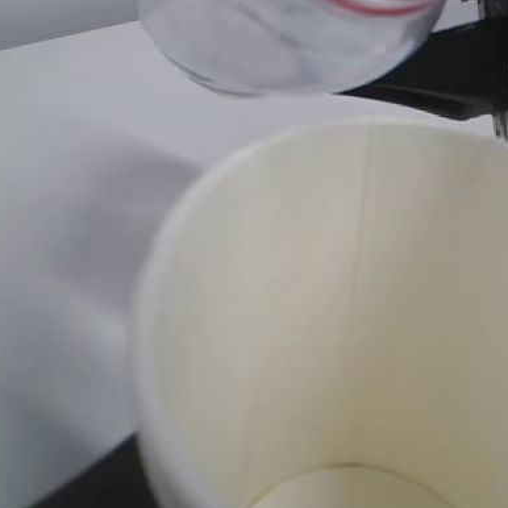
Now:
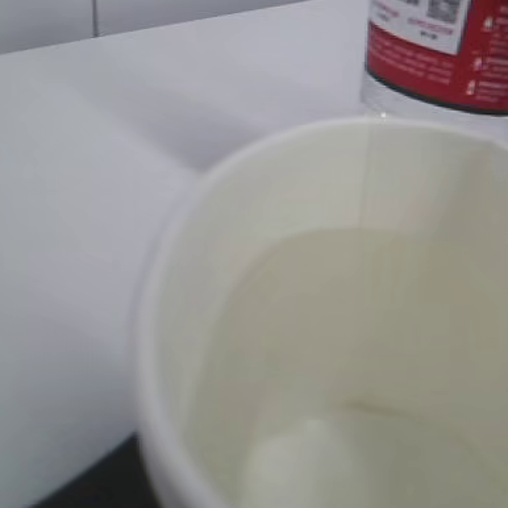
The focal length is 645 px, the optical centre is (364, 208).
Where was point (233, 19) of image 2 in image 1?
[80, 38]
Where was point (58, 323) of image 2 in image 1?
out of view
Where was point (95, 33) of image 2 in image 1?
out of view
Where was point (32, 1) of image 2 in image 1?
out of view
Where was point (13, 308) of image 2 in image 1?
out of view
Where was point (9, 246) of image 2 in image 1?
out of view
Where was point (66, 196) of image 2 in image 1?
out of view
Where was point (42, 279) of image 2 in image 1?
out of view
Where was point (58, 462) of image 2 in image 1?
out of view
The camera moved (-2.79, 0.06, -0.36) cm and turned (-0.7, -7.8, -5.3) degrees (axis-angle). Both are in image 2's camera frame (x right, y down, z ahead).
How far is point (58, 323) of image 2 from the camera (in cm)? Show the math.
Match in image 1: out of view, so can't triangulate
Depth ≈ 22.4 cm
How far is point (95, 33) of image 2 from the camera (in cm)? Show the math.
Match in image 1: out of view, so can't triangulate
Depth ≈ 43.3 cm
